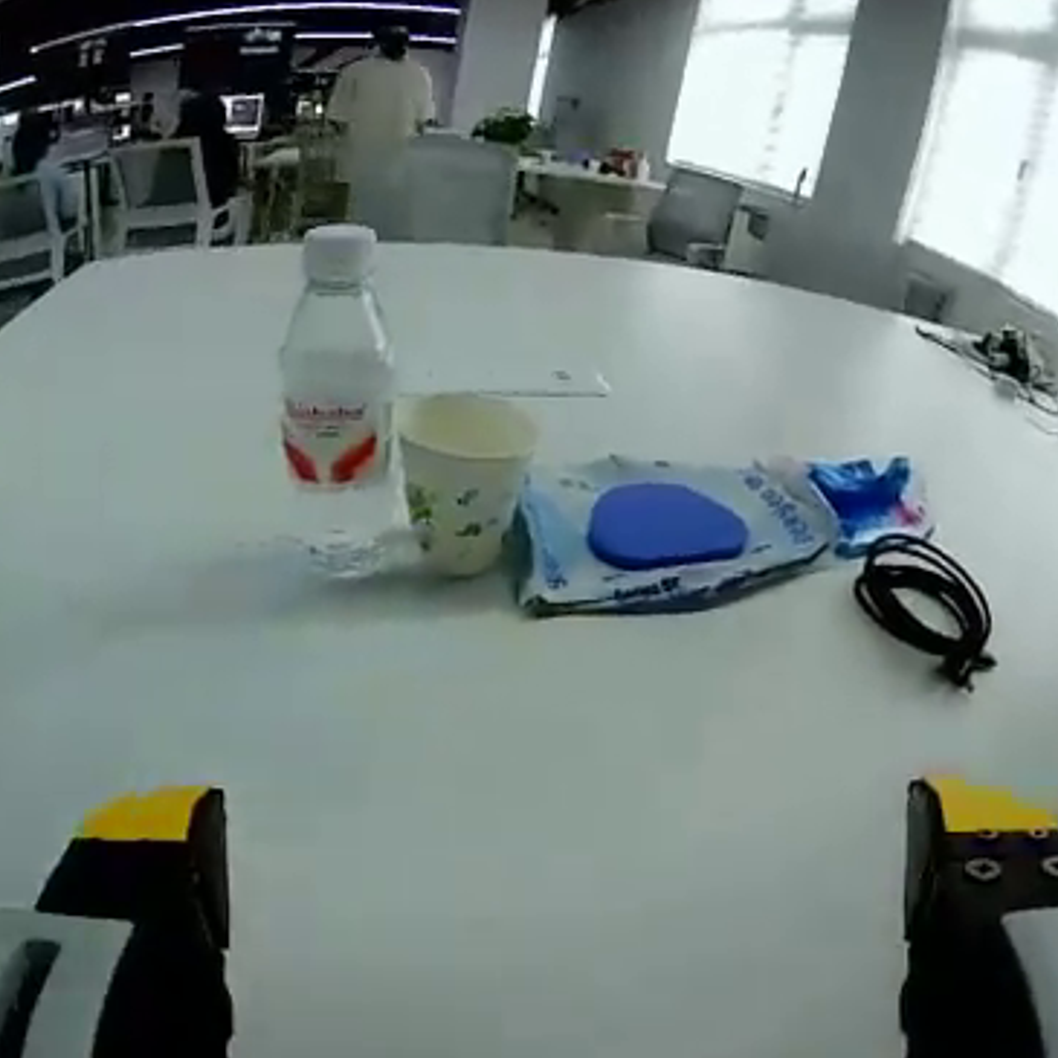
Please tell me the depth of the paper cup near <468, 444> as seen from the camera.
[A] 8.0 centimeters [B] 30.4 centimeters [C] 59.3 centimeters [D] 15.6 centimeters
B

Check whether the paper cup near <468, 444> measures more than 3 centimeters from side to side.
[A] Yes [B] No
A

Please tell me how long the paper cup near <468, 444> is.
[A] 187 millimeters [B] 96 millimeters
B

